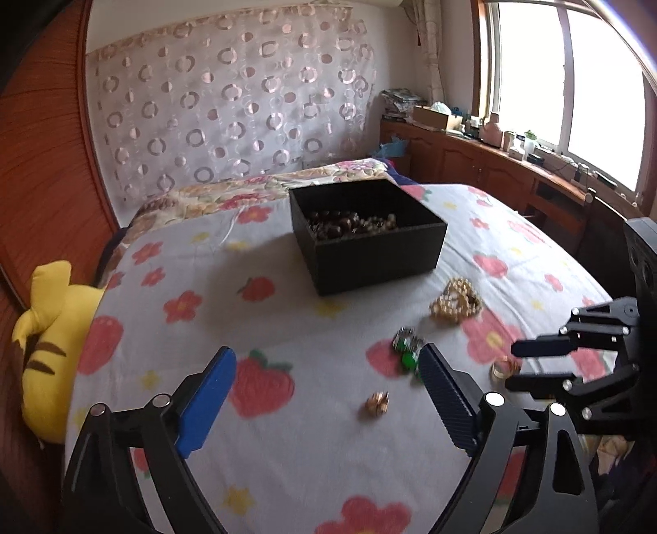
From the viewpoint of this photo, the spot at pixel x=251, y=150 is 1775 millimeters away.
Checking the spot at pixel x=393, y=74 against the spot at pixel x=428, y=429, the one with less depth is the spot at pixel x=428, y=429.
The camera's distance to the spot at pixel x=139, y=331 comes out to 191 millimeters.
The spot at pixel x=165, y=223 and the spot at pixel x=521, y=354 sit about 1135 millimeters from each other.
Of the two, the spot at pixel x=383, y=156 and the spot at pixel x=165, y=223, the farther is the spot at pixel x=383, y=156.
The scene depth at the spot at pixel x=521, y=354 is 152 millimeters.
